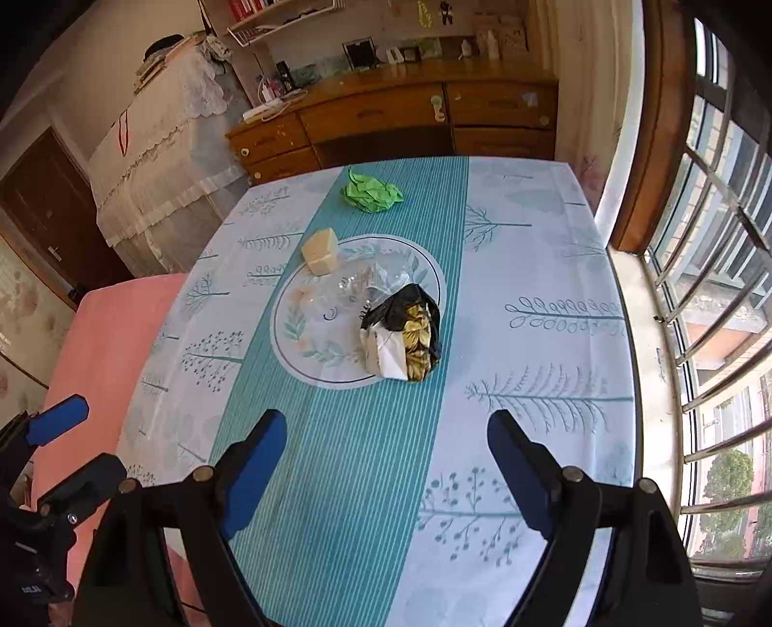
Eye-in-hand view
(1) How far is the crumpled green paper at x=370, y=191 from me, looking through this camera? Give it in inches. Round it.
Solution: approx. 14 inches
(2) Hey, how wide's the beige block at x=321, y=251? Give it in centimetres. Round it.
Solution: approx. 4 centimetres
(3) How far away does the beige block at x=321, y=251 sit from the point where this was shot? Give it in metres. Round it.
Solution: approx. 0.34 metres
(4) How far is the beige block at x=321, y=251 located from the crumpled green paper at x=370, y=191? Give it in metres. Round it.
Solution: approx. 0.11 metres
